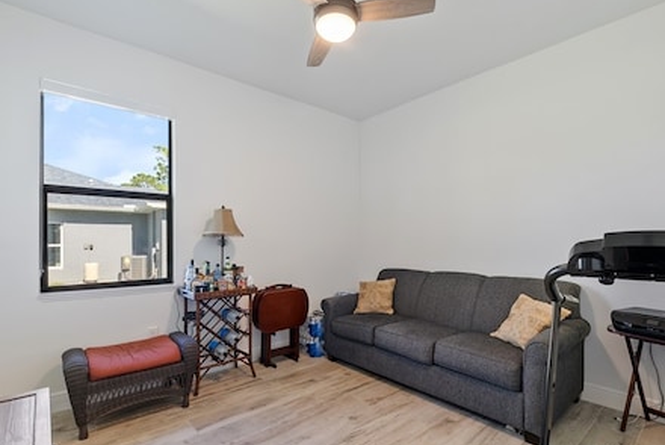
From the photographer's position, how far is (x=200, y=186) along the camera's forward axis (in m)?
3.43

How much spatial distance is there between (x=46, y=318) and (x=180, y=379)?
1091 mm

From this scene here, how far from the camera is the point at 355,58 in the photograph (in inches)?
127

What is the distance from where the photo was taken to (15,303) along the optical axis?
252cm

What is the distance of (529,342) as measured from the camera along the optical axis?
2.25 metres

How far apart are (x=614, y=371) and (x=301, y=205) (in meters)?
3.29

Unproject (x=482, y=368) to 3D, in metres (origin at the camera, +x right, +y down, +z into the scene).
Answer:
(1.04, 1.01, 2.34)

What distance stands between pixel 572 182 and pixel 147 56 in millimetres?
3764

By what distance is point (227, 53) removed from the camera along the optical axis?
321cm

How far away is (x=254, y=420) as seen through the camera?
7.97ft

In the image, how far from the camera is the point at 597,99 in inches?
110

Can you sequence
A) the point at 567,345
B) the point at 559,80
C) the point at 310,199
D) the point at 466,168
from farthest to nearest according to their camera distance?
the point at 310,199 → the point at 466,168 → the point at 559,80 → the point at 567,345

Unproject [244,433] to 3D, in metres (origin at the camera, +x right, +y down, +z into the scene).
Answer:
(-0.58, 1.40, 2.25)

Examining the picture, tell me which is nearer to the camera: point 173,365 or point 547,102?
point 173,365

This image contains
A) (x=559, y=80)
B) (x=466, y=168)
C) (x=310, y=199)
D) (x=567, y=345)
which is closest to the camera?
(x=567, y=345)

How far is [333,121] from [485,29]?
2.17 meters

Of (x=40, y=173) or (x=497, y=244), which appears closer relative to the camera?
(x=40, y=173)

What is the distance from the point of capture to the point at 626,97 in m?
2.65

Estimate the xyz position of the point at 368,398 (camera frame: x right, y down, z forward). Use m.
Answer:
(0.29, 1.44, 2.76)

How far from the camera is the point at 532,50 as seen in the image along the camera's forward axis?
3.12 metres

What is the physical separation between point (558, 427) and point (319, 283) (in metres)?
2.71

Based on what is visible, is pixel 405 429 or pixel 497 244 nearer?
pixel 405 429

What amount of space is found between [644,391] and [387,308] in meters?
2.11
